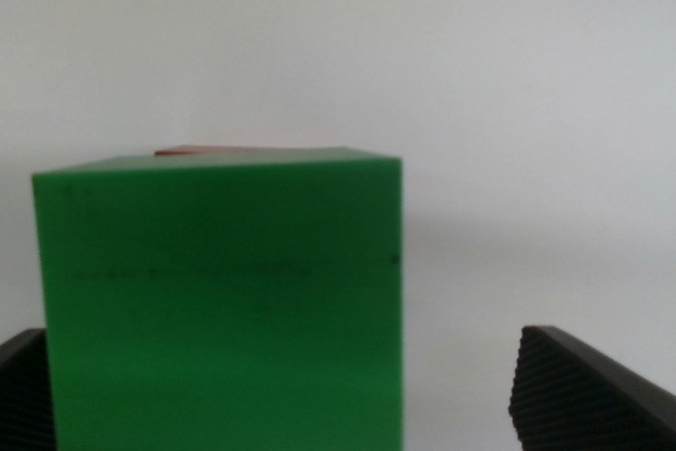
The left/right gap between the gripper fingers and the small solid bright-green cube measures 1.2 centimetres to the left.
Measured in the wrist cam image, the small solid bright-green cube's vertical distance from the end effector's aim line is 3.7 centimetres up.
